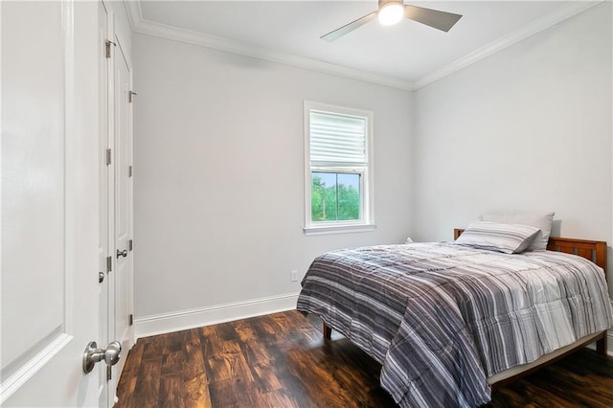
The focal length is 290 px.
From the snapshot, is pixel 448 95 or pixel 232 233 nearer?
pixel 232 233

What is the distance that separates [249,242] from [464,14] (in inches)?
119

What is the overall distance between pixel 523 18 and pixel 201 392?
4.12 metres

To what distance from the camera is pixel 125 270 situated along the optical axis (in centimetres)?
235

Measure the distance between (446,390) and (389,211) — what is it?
2844 mm

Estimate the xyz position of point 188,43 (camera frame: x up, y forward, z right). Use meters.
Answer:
(1.60, 2.92, -1.18)

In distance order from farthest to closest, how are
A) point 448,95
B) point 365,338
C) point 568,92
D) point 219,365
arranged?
point 448,95, point 568,92, point 219,365, point 365,338

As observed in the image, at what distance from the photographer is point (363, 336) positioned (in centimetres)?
187

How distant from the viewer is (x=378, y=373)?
6.84 feet

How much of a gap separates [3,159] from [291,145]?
308 cm

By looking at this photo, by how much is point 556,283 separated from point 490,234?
82 cm

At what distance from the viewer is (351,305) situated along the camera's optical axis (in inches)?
80.7

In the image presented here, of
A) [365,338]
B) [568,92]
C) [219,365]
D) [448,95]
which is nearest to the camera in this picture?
[365,338]

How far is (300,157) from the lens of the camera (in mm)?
3467

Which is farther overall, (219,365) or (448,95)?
(448,95)

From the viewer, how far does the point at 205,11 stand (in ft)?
8.47

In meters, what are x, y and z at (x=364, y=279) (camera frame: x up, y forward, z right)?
(-0.52, 2.00, 0.40)

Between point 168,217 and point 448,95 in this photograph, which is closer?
point 168,217

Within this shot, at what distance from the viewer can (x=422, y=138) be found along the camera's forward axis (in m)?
4.14

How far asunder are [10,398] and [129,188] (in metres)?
2.39

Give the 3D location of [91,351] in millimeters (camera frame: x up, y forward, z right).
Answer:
(-346, 684, -503)

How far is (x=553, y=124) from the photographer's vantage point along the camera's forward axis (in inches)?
108

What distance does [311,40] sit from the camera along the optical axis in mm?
3084
